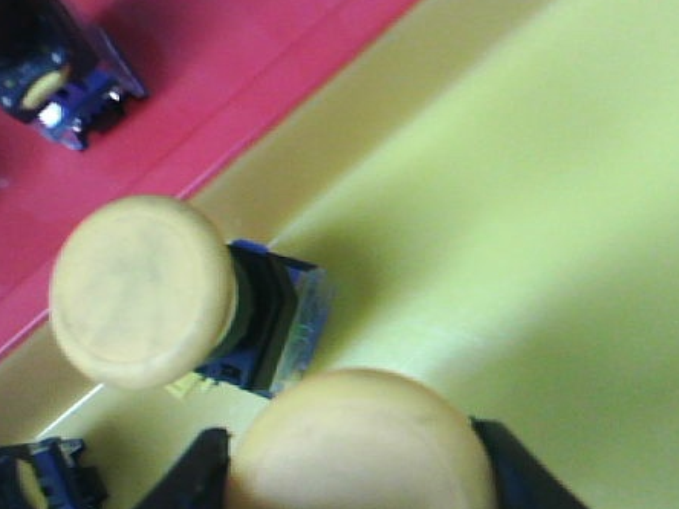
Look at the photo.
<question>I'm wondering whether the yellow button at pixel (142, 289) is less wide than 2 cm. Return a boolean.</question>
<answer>false</answer>
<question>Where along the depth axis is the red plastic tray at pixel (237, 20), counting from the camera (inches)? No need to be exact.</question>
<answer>approx. 9 in</answer>
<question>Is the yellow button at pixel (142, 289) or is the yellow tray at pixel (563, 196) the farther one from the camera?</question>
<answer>the yellow tray</answer>
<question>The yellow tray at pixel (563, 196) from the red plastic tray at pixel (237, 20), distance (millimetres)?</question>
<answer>approx. 115 mm</answer>
